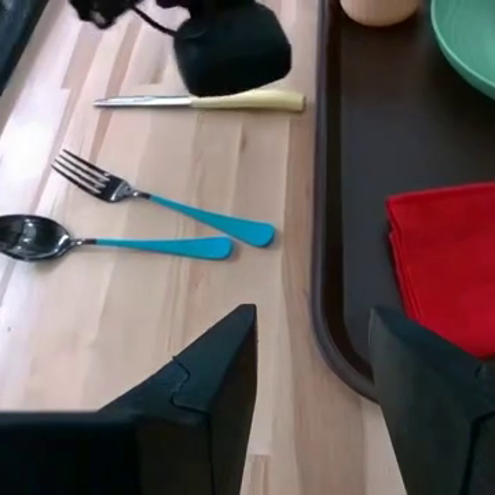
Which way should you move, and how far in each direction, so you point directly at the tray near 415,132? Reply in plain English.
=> That's 101 mm right and 23 mm up.
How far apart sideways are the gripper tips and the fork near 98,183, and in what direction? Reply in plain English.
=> Approximately 169 mm left.
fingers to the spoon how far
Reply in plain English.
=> It measures 321 mm.
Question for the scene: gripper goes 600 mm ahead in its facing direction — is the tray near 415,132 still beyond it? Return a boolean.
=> False
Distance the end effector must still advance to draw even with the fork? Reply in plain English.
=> About 286 mm.
